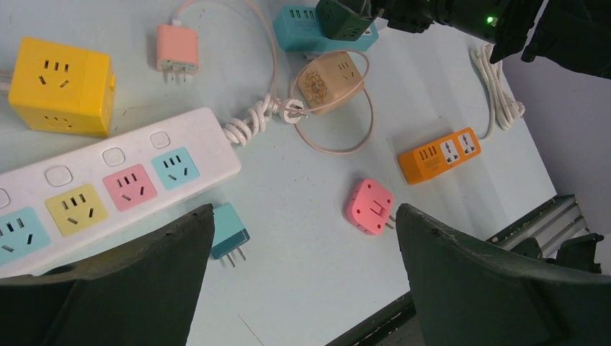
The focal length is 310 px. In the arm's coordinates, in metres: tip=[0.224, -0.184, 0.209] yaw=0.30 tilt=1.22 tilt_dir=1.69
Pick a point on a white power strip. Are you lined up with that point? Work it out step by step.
White power strip: pixel (79, 194)
Going straight down, the gripper lands at: (226, 243)
Gap right in the picture ≈ -0.125 m
Gap up in the picture ≈ 0.033 m
Picture right, in the arm's axes = (cos(yaw), sin(yaw)) = (cos(0.30), sin(0.30)) = (0.955, 0.296)
Picture up, in the arm's axes = (-sin(yaw), cos(yaw)) = (-0.296, 0.955)
Move = gap right × picture right + gap up × picture up = -0.125 × (0.955, 0.296) + 0.033 × (-0.296, 0.955) = (-0.129, -0.005) m
Goal = tip + move = (0.224, -0.184) + (-0.129, -0.005) = (0.095, -0.189) m
Distance to move = √((-0.129)² + (-0.005)²) = 0.129 m
Lined up (within 0.02 m)? 0.129 ≥ 0.02, so no
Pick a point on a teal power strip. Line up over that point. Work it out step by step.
Teal power strip: pixel (300, 35)
Going straight down, the gripper lands at: (226, 243)
Gap right in the picture ≈ 0.072 m
Gap up in the picture ≈ 0.267 m
Picture right, in the arm's axes = (cos(yaw), sin(yaw)) = (cos(0.30), sin(0.30)) = (0.955, 0.296)
Picture up, in the arm's axes = (-sin(yaw), cos(yaw)) = (-0.296, 0.955)
Move = gap right × picture right + gap up × picture up = 0.072 × (0.955, 0.296) + 0.267 × (-0.296, 0.955) = (-0.010, 0.276) m
Goal = tip + move = (0.224, -0.184) + (-0.010, 0.276) = (0.214, 0.092) m
Distance to move = √((-0.010)² + 0.276²) = 0.276 m
Lined up before moving (within 0.02 m)? 0.276 ≥ 0.02, so no
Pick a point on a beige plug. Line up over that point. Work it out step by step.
Beige plug: pixel (329, 77)
Going straight down, the gripper lands at: (226, 243)
Gap right in the picture ≈ 0.102 m
Gap up in the picture ≈ 0.197 m
Picture right, in the arm's axes = (cos(yaw), sin(yaw)) = (cos(0.30), sin(0.30)) = (0.955, 0.296)
Picture up, in the arm's axes = (-sin(yaw), cos(yaw)) = (-0.296, 0.955)
Move = gap right × picture right + gap up × picture up = 0.102 × (0.955, 0.296) + 0.197 × (-0.296, 0.955) = (0.039, 0.218) m
Goal = tip + move = (0.224, -0.184) + (0.039, 0.218) = (0.263, 0.034) m
Distance to move = √(0.039² + 0.218²) = 0.221 m
Lined up before moving (within 0.02 m)? 0.221 ≥ 0.02, so no
